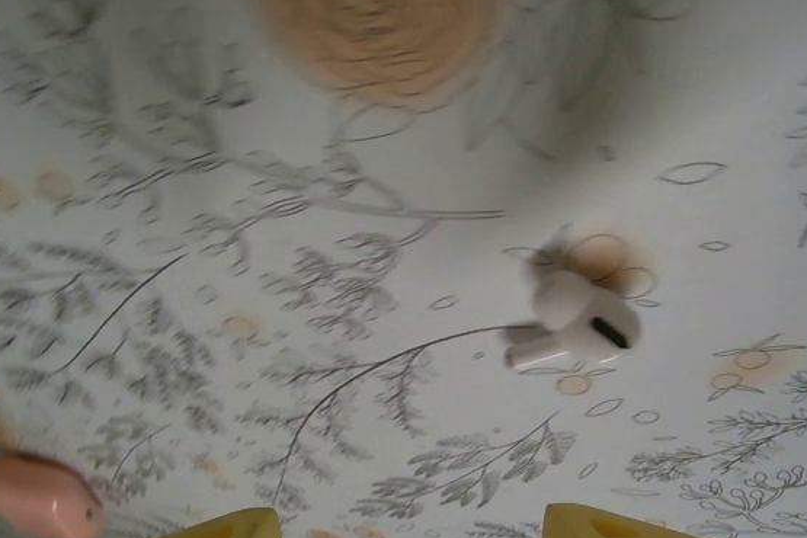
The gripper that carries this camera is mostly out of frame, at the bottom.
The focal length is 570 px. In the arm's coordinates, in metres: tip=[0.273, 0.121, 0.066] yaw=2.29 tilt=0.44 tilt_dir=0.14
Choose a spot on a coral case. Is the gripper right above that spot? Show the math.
Coral case: pixel (38, 498)
Where the gripper would land: (468, 300)
Gap right in the picture ≈ -0.175 m
Gap up in the picture ≈ -0.138 m
Picture right, in the arm's axes = (cos(yaw), sin(yaw)) = (cos(2.29), sin(2.29)) = (-0.659, 0.752)
Picture up, in the arm's axes = (-sin(yaw), cos(yaw)) = (-0.752, -0.659)
Move = gap right × picture right + gap up × picture up = -0.175 × (-0.659, 0.752) + (-0.138) × (-0.752, -0.659) = (0.219, -0.041) m
New position = tip + move = (0.273, 0.121) + (0.219, -0.041) = (0.492, 0.080) m
Length of the move = √(0.219² + (-0.041)²) = 0.223 m
Lined up (within 0.02 m)? 0.223 ≥ 0.02, so no
